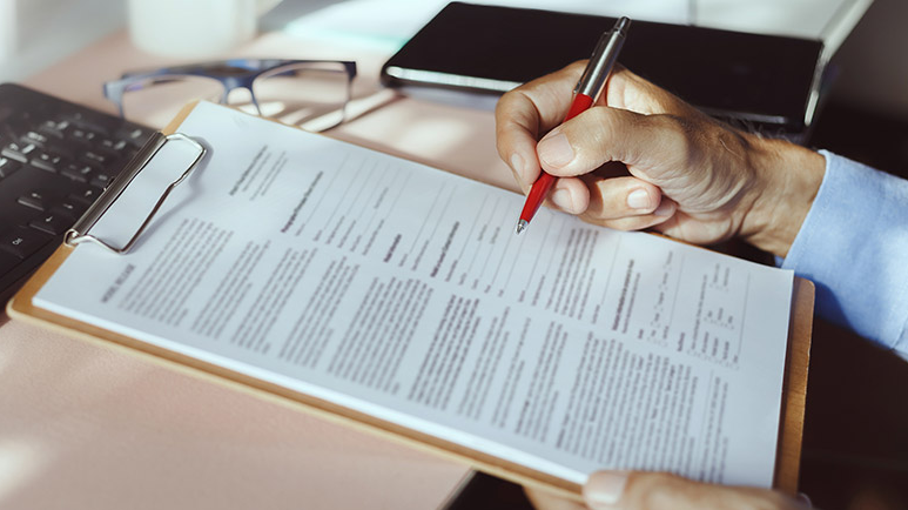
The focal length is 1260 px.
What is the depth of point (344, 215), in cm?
52.0
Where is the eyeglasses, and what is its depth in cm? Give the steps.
Position in the image: (241, 76)
Endpoints: (105, 91), (349, 88)
Apparent span = √((349 - 105)² + (91 - 88)²) = 244 px
Actual span ≈ 12.5 cm
Distance = focal length × actual span / apparent span = 1260 × 12.5 / 244 = 64.5 cm
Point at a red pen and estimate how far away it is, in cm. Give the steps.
Position in the image: (580, 103)
Endpoints: (519, 233), (625, 17)
Apparent span = √((625 - 519)² + (233 - 17)²) = 241 px
Actual span ≈ 11.0 cm
Distance = focal length × actual span / apparent span = 1260 × 11.0 / 241 = 57.5 cm
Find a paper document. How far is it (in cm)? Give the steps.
Position in the image: (444, 309)
Endpoints: (103, 221), (779, 391)
Apparent span = √((779 - 103)² + (391 - 221)²) = 697 px
Actual span ≈ 26.6 cm
Distance = focal length × actual span / apparent span = 1260 × 26.6 / 697 = 48.1 cm
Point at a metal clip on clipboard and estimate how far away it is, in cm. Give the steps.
Position in the image: (122, 185)
Endpoints: (68, 245), (189, 136)
Apparent span = √((189 - 68)² + (245 - 136)²) = 163 px
Actual span ≈ 6.5 cm
Distance = focal length × actual span / apparent span = 1260 × 6.5 / 163 = 50.2 cm
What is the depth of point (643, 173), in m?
0.574
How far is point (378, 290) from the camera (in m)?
0.486
